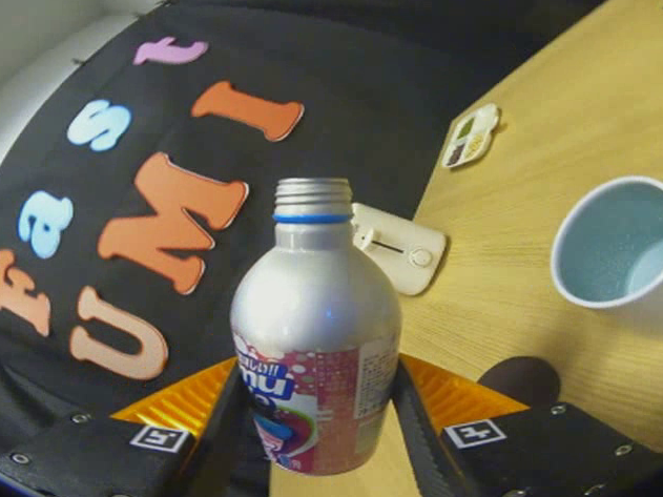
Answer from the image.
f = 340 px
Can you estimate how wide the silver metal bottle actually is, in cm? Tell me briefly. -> The silver metal bottle is approximately 5.7 centimeters in width.
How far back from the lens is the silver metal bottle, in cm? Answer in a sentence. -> In camera coordinates, the silver metal bottle has a depth of 9.9 centimeters.
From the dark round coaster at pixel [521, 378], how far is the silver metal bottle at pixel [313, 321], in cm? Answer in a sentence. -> The distance of the dark round coaster from the silver metal bottle is about 22.1 centimeters.
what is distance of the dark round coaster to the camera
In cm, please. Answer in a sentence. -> The scene depth at the dark round coaster is 20.9 centimeters.
